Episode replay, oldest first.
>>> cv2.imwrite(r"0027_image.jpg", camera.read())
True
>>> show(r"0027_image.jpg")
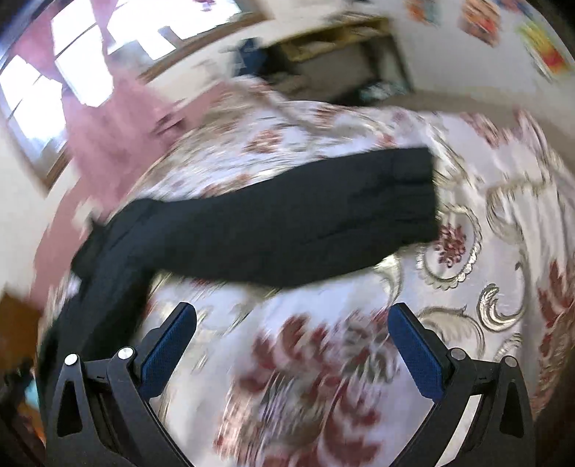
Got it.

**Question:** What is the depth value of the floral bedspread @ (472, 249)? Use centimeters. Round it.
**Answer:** 14 centimeters

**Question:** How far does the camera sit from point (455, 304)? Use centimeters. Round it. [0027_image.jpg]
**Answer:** 12 centimeters

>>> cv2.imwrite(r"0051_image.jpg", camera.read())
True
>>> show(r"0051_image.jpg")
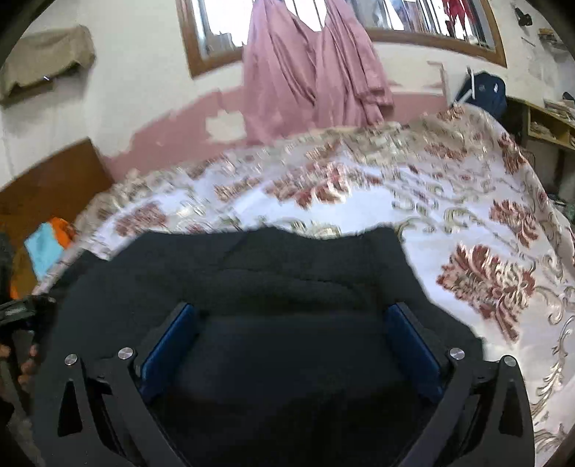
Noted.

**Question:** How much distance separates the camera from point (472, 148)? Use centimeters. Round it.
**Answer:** 53 centimeters

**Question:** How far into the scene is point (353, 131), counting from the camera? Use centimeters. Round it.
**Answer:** 80 centimeters

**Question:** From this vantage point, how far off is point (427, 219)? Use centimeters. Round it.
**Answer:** 26 centimeters

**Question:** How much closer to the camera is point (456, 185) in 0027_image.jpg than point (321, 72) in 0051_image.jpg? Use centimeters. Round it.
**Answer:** 58 centimeters

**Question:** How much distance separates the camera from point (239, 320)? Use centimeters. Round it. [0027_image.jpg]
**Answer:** 21 centimeters

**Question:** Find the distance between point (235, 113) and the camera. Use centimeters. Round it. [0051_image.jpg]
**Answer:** 97 centimeters

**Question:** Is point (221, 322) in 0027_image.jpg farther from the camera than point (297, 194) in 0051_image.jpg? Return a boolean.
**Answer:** false

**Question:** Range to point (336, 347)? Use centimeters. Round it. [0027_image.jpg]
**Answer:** 16 centimeters

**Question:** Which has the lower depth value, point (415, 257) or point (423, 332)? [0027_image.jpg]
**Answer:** point (423, 332)

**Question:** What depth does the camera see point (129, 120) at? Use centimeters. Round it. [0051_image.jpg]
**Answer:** 100 centimeters

